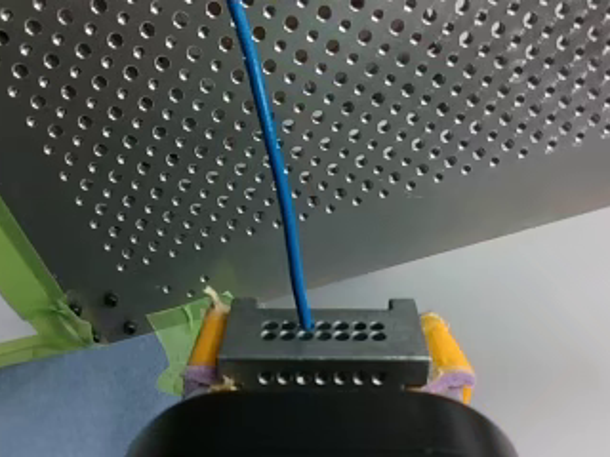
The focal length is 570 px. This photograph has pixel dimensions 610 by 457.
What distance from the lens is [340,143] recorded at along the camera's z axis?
38.7 centimetres

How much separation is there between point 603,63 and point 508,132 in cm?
7.0

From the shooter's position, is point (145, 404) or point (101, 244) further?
point (145, 404)

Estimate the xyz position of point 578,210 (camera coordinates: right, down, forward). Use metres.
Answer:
(0.208, -0.014, 0.434)

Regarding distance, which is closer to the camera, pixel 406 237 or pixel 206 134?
pixel 206 134

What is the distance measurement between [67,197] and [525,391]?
558 millimetres

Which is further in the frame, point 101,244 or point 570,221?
point 570,221

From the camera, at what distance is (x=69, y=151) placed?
37.4 cm

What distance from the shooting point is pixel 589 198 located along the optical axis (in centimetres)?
42.8

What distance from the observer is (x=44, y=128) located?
36.5cm

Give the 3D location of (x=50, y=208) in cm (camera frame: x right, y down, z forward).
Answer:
(-17.3, -1.3, 39.7)

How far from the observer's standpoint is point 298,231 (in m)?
0.42

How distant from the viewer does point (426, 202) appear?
41.8 centimetres

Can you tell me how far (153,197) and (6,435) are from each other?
0.35 m

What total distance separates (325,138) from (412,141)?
0.06 metres

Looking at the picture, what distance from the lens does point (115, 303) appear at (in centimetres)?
44.5

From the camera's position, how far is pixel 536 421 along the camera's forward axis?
2.447 feet
